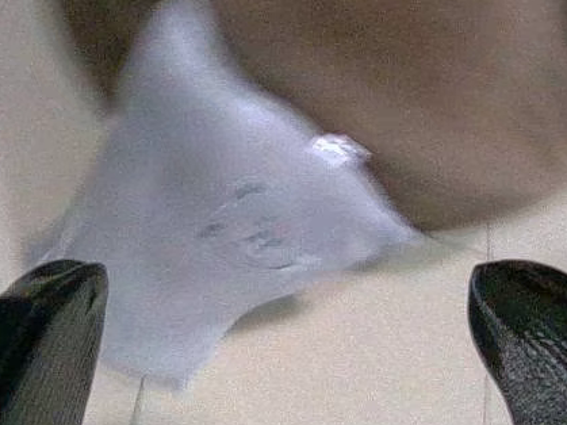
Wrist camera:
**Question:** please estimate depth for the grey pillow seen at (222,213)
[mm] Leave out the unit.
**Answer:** 464

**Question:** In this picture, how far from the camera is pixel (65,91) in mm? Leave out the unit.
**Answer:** 784

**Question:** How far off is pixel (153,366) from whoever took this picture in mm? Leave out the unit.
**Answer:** 628

